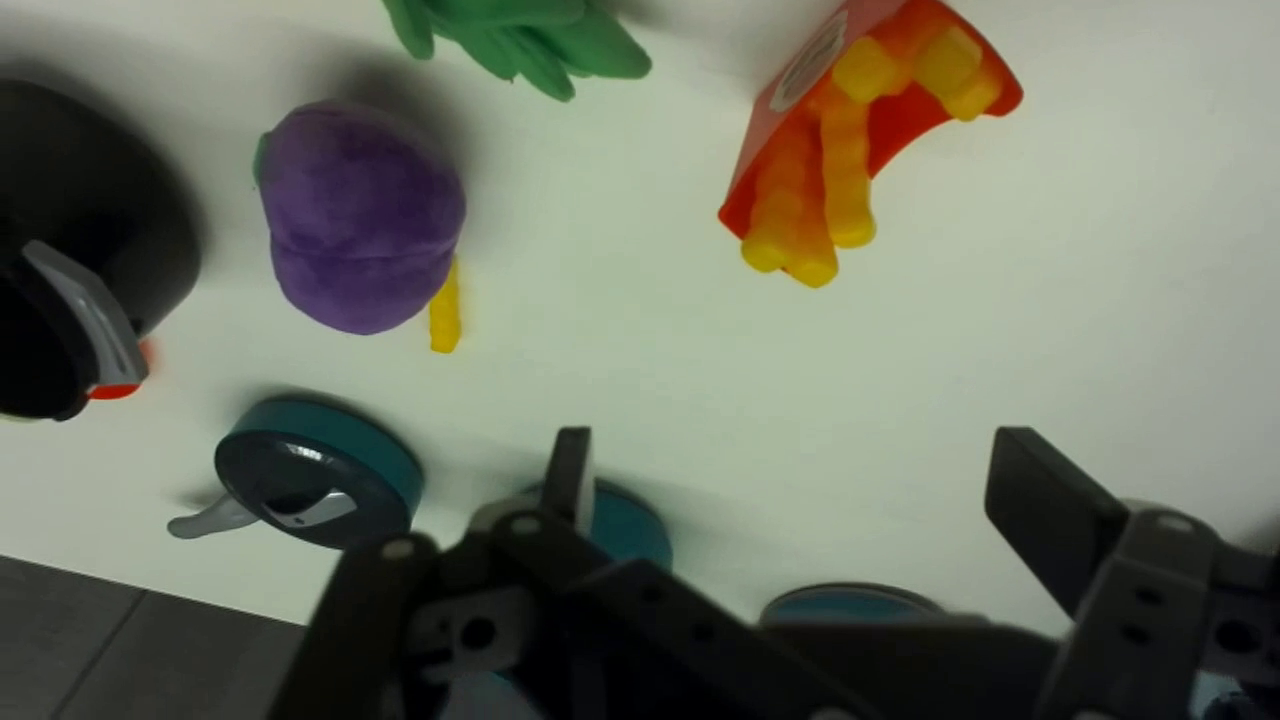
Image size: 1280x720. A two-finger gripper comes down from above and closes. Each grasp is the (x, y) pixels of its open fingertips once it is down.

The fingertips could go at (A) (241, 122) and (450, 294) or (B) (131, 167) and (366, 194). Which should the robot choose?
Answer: A

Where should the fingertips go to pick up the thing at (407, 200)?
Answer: [[253, 109], [462, 284]]

